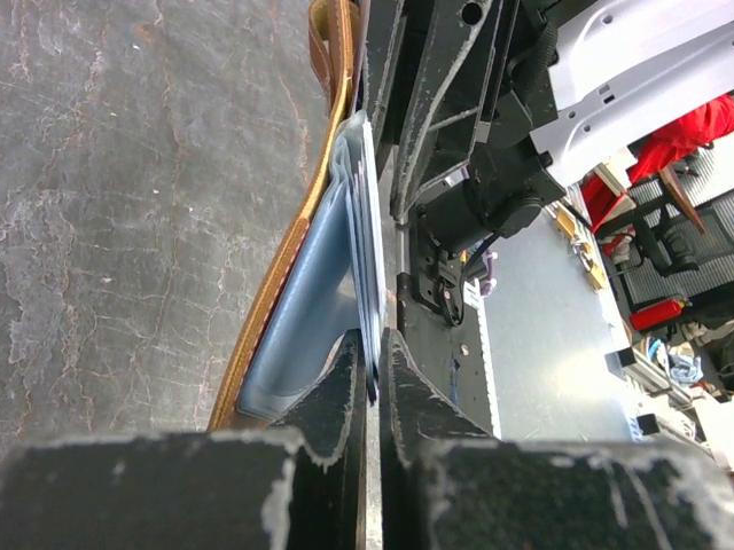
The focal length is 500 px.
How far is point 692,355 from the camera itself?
3123mm

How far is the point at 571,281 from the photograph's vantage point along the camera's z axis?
31.40 inches

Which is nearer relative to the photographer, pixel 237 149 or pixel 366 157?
pixel 366 157

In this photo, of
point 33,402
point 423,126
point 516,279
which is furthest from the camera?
point 516,279

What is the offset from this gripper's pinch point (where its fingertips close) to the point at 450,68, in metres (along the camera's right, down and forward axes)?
(0.027, -0.092, 0.025)

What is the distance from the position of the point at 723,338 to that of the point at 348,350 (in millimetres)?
4440

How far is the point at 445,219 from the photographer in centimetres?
49.1

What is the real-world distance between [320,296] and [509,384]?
16.79 inches

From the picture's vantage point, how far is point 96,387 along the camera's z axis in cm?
24.1

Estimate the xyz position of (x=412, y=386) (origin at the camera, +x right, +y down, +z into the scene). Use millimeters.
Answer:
(9, 22, 96)

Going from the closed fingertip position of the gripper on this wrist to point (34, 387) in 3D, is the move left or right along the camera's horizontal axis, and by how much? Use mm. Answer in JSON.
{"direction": "left", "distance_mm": 150}

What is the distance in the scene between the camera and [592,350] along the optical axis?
72.9cm

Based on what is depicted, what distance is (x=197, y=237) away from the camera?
321mm

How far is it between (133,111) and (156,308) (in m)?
0.14

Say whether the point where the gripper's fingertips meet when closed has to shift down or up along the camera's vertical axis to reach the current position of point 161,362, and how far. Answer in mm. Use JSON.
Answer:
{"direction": "down", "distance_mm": 28}

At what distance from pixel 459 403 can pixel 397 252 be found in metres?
0.15

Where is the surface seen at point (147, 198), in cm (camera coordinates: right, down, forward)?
(-13.5, -4.7, 30.8)

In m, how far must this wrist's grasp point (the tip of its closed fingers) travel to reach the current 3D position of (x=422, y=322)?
0.31

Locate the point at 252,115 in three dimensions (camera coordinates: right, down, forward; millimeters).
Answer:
(-95, -134, 416)

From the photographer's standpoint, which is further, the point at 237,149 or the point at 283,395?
the point at 237,149

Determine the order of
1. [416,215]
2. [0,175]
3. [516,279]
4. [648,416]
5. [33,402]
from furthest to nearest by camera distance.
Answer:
1. [648,416]
2. [516,279]
3. [416,215]
4. [0,175]
5. [33,402]

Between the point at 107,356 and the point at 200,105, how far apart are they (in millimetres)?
210

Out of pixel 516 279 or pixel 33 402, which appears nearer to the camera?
pixel 33 402

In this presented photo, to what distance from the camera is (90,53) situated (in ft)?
1.07

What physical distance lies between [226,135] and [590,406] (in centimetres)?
54.7

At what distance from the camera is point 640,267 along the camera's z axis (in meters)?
3.66

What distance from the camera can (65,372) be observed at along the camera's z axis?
235mm
